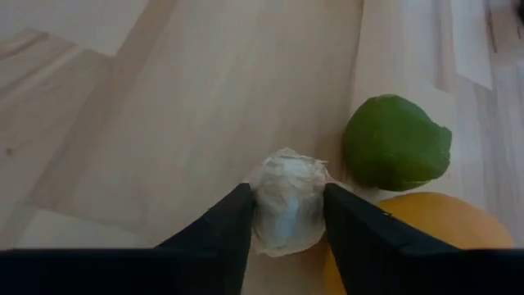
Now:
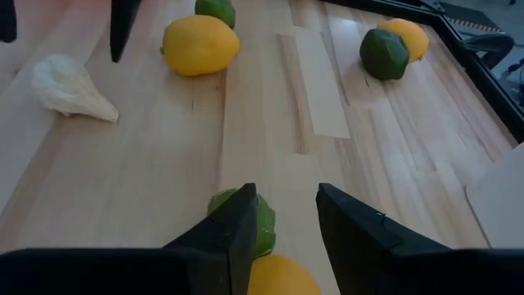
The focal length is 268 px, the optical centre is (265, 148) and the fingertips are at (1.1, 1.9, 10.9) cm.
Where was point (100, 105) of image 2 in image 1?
out of view
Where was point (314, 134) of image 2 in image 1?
[456, 73]
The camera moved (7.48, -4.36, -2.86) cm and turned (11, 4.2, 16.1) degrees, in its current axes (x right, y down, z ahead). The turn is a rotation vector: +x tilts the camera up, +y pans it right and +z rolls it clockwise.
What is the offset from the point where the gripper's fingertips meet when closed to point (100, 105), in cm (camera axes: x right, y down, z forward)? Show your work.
Match in image 1: out of view, so can't triangulate
Estimated depth ≈ 22.5 cm
Right of the camera ≈ -14.0 cm
Down from the camera ≈ -3.7 cm
Offset = (right, down, depth) - fingertips = (-14.0, -3.7, 22.5) - (1.1, 1.9, 10.9) = (-15.1, -5.6, 11.6) cm
Would the fingertips close on that exact spot? no
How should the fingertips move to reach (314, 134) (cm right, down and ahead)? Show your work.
Match in image 1: (456, 73)
Lens distortion: small
Without the rotation = (456, 73) rotated by (-11, -4.2, -16.1) degrees = (401, 85)
Disparity in x = 401 - 314 = 87 px
Pixels from centre = 401 - 265 = 136 px
Depth = (focal length * move right - pixels from centre * move ahead) / disparity = (268 * 7.48 - 136 * (-2.86)) / 87 = (2004.64 - (-388.96)) / 87 = 2393.6 / 87 = 27.5 cm
Right of the camera = (x - centre x) * depth / focal length = (314 - 265) * 27.5 / 268 = 5.0 cm
Down from the camera = (y - centre y) * depth / focal length = (134 - 148) * 27.5 / 268 = -1.4 cm
Offset = (right, down, depth) - fingertips = (5.0, -1.4, 27.5) - (1.1, 1.9, 10.9) = (3.9, -3.3, 16.6) cm
Would the fingertips close on that exact spot? no
